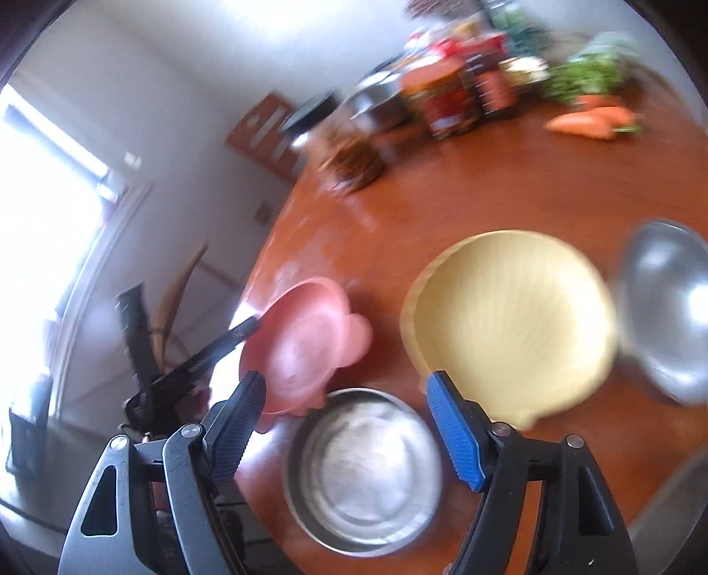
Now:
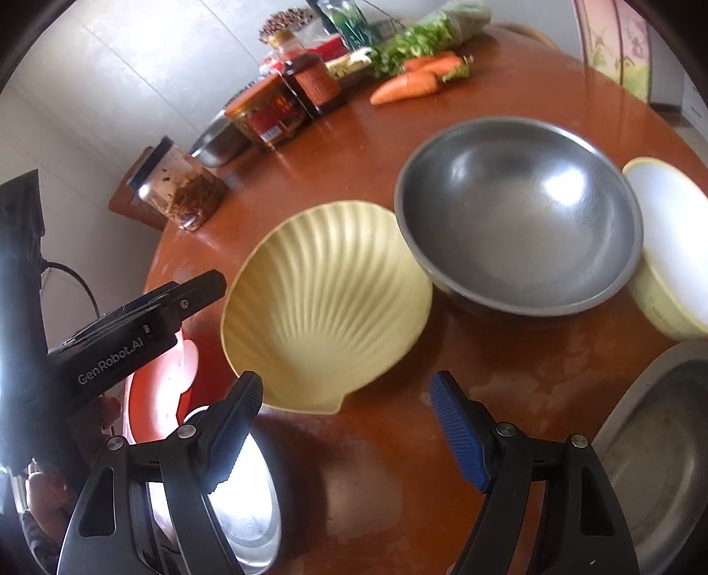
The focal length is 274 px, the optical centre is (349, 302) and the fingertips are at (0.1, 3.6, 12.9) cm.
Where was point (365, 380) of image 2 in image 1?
[547, 407]
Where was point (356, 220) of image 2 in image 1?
[558, 260]
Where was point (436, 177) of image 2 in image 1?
[633, 251]
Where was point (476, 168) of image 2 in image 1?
[667, 263]
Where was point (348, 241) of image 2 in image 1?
[547, 276]
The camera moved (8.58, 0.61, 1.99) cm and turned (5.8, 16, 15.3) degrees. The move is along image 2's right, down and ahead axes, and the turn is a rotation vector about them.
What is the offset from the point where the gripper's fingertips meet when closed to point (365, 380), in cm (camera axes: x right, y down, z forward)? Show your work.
In image 1: (547, 407)
Lens distortion: too large to triangulate
Depth ≈ 14.2 cm
Right of the camera = (x − centre x) × depth ÷ focal length = (365 − 349) × 14.2 ÷ 274 = 0.8 cm
Down from the camera = (y − centre y) × depth ÷ focal length = (380 − 302) × 14.2 ÷ 274 = 4.0 cm
Offset = (right, down, depth) − fingertips = (0.8, 4.0, 14.2) − (0.1, 3.6, 12.9) = (0.7, 0.4, 1.3) cm
Between the fingers? maybe
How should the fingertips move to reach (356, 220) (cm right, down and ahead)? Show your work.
In image 1: (558, 260)
Lens distortion: too large to triangulate
Depth ≈ 17.8 cm
Right of the camera ≈ 0.5 cm
Down from the camera ≈ -5.6 cm
Offset = (right, down, depth) − fingertips = (0.5, -5.6, 17.8) − (0.1, 3.6, 12.9) = (0.4, -9.2, 4.9) cm
Between the fingers? no
